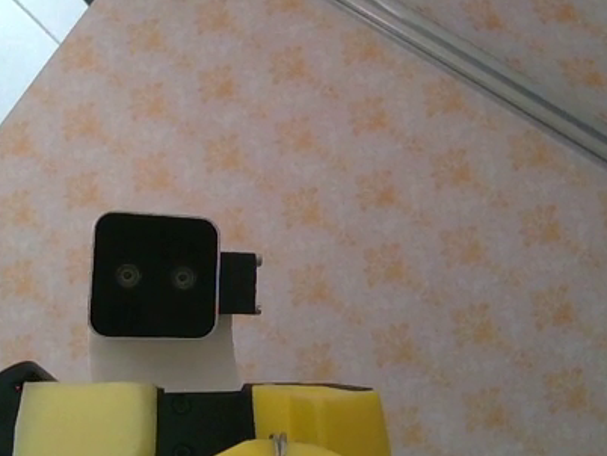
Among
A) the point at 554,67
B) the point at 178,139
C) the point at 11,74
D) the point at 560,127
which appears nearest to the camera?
the point at 554,67

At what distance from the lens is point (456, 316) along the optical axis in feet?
2.264

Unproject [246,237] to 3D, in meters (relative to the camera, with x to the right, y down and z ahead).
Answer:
(-0.070, 0.012, 0.727)

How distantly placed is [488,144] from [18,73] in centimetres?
210.8

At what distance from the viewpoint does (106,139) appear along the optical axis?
767mm

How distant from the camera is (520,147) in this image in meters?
0.719

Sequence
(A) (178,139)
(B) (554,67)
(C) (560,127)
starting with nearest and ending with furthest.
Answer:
(B) (554,67), (C) (560,127), (A) (178,139)

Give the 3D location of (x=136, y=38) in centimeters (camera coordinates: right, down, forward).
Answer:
(-22.3, -25.3, 78.9)

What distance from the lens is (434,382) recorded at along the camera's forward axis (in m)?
0.678

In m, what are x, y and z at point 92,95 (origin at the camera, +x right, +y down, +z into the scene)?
(-0.280, -0.175, 0.780)

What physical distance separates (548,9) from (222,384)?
0.544m

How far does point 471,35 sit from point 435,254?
10.22 inches

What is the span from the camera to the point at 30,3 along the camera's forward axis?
2.173 meters

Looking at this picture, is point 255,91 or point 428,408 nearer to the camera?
point 428,408

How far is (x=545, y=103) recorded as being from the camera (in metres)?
0.704

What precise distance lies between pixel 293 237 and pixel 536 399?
336 mm

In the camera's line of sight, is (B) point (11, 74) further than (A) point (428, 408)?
Yes

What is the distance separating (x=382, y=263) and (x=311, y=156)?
159 mm

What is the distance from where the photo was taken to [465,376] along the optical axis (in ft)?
2.221

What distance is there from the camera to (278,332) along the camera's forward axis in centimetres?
70.3

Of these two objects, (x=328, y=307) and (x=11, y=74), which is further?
(x=11, y=74)

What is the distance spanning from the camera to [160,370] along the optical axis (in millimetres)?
186

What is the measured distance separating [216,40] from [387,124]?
25.1 cm
